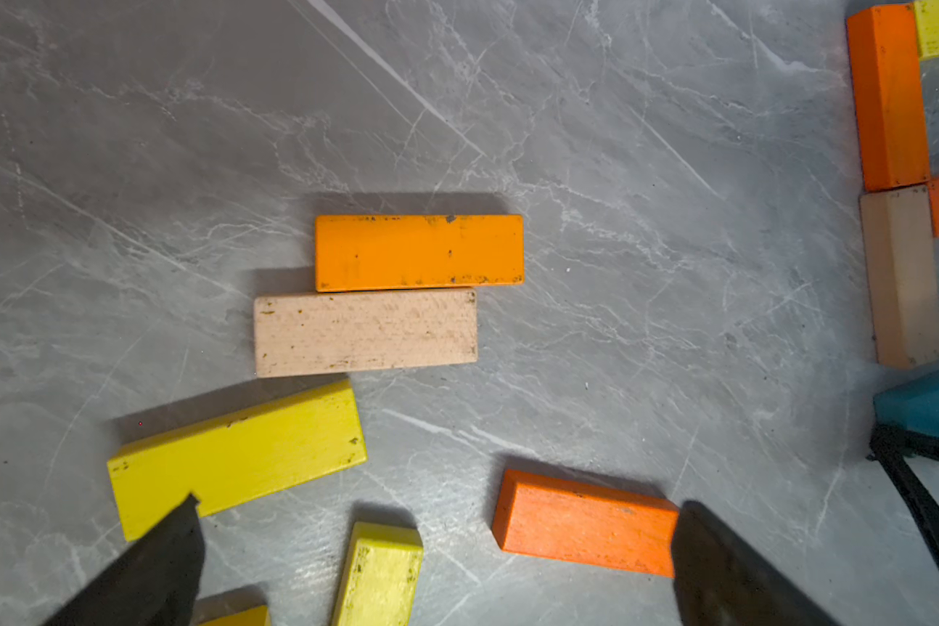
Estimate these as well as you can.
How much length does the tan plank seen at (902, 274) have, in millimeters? 90 mm
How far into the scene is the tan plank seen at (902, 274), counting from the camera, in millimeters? 258 mm
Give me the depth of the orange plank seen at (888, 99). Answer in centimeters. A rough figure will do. 26 cm
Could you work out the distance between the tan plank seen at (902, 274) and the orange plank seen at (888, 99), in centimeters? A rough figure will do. 9 cm
